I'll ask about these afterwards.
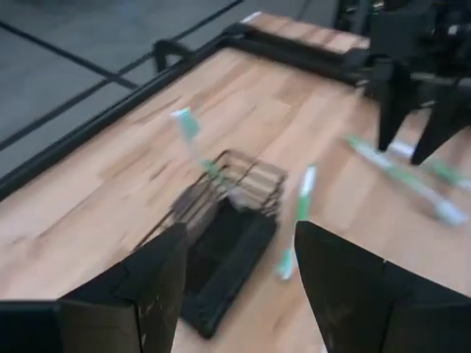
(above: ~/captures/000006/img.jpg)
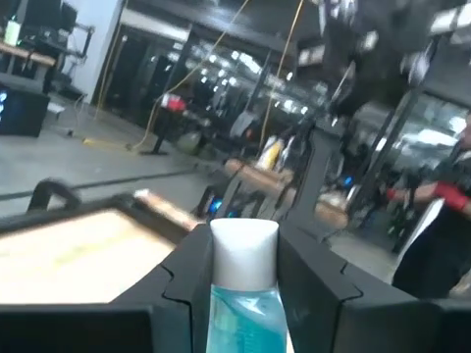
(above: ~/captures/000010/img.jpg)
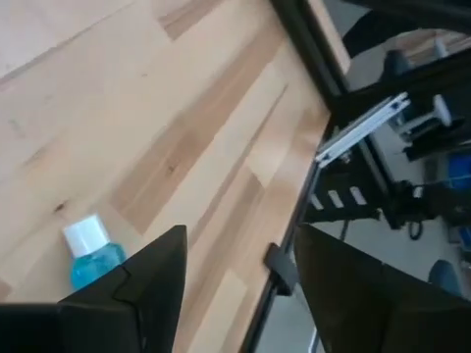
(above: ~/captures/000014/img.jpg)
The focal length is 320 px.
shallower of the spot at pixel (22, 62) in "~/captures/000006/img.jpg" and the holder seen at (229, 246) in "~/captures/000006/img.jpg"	The holder seen at (229, 246) in "~/captures/000006/img.jpg"
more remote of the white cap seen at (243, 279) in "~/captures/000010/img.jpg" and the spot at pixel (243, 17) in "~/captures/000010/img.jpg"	The spot at pixel (243, 17) in "~/captures/000010/img.jpg"
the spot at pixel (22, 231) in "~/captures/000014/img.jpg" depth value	17.3 centimeters
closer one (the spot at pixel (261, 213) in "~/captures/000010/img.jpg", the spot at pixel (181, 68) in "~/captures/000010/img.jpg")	The spot at pixel (261, 213) in "~/captures/000010/img.jpg"
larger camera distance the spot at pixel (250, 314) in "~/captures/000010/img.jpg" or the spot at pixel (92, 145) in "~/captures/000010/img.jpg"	The spot at pixel (92, 145) in "~/captures/000010/img.jpg"
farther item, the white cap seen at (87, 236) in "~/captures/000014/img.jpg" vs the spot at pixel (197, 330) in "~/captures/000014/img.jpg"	The spot at pixel (197, 330) in "~/captures/000014/img.jpg"
